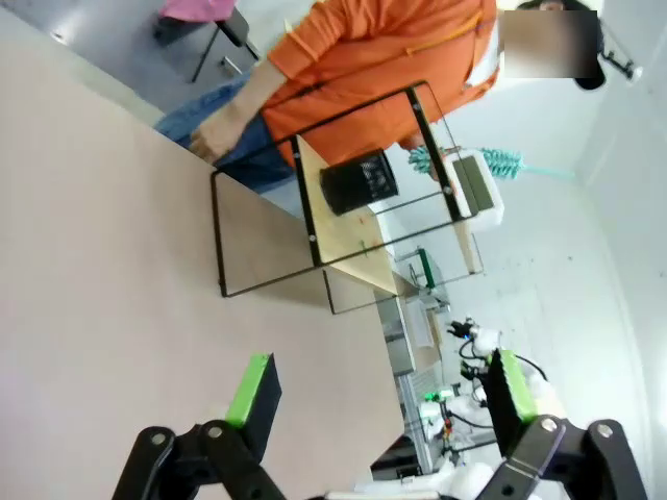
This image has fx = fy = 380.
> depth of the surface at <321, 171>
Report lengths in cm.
Looks like 60.3 cm.
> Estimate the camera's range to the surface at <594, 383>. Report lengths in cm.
About 320.1 cm.
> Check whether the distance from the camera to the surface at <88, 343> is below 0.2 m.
no
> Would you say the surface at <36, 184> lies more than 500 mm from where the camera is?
no
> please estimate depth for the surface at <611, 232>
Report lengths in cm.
338.0 cm.
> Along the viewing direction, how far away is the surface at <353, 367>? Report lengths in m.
Estimated at 0.980 m.
